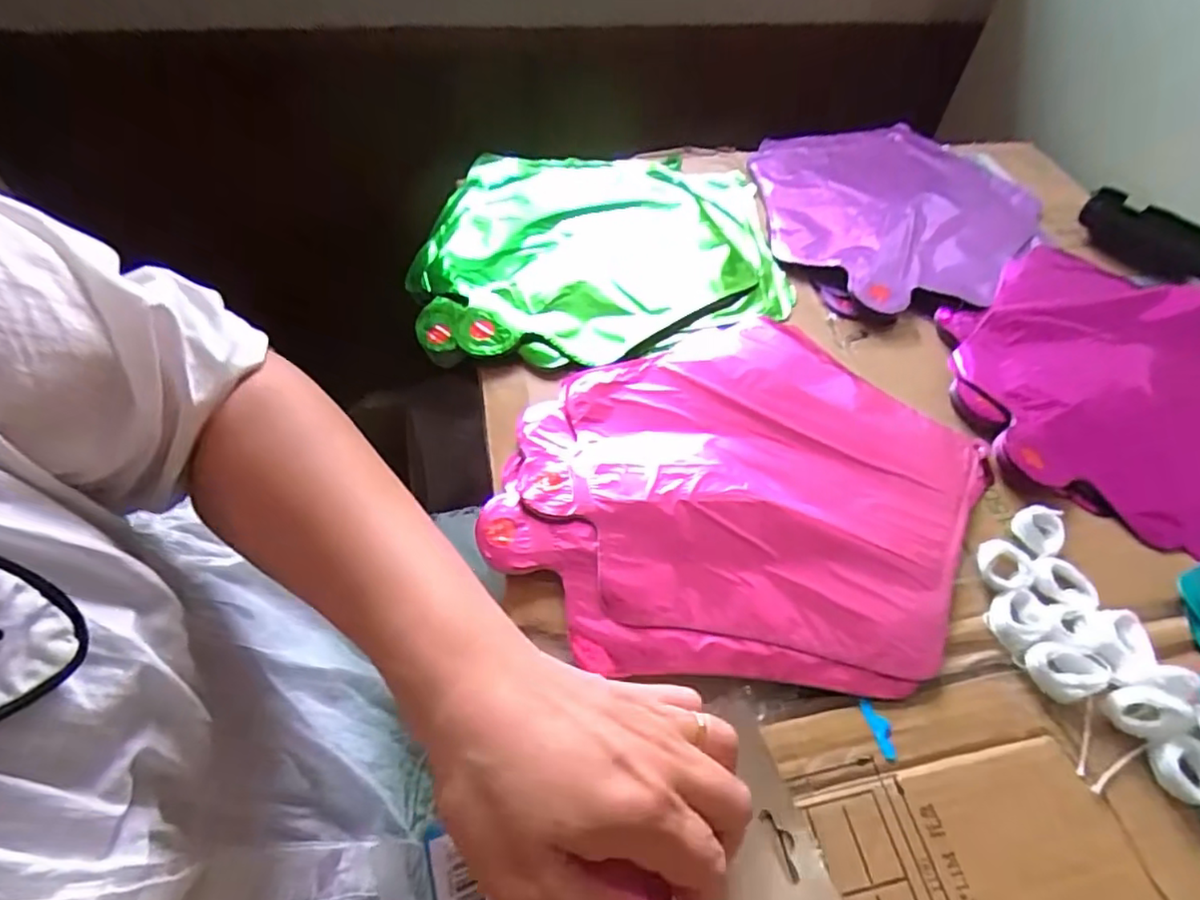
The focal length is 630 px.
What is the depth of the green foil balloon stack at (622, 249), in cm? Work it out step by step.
Endpoints: (405, 281), (793, 288)
Actual span ≈ 29.9 cm
Apparent span = √((793 − 405)² + (288 − 281)²) = 388 px
Distance from the camera = focal length × actual span / apparent span = 630 × 29.9 / 388 = 48.5 cm
